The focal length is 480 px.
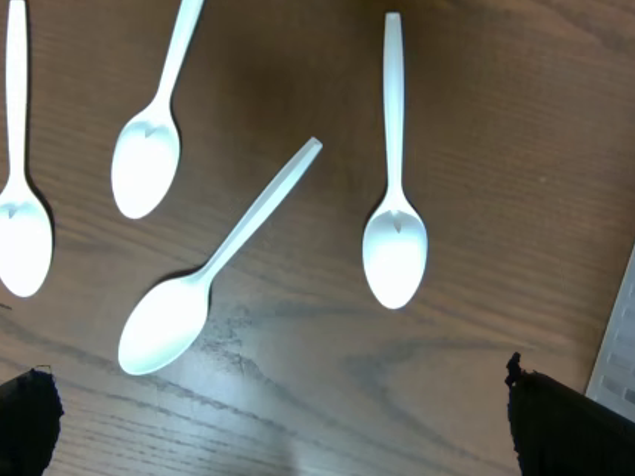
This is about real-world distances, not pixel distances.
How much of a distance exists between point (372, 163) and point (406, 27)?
0.08 metres

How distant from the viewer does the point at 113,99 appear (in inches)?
10.45

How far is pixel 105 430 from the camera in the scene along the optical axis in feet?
0.92

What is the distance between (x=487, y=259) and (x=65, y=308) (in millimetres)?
251

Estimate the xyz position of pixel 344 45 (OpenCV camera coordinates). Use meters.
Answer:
(0.015, -0.111, 0.276)

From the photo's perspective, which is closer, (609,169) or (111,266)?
(111,266)

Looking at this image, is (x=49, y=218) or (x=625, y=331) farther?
(x=625, y=331)

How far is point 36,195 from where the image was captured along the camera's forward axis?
265 mm

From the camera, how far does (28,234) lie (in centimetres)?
26.3

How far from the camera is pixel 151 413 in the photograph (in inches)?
11.10

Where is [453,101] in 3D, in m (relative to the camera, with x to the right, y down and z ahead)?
(0.078, -0.080, 0.284)

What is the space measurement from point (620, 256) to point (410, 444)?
0.554 feet

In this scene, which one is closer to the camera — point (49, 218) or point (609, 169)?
point (49, 218)

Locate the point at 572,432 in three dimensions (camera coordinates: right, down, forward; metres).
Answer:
(0.040, 0.031, 0.080)

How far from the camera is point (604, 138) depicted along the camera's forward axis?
29.4 centimetres

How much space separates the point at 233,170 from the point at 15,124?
128 millimetres

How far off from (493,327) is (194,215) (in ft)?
0.62

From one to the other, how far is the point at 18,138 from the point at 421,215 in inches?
9.35

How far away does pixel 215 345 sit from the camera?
0.28 meters

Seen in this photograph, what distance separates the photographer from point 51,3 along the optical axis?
0.26m

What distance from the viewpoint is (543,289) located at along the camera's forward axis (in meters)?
0.30
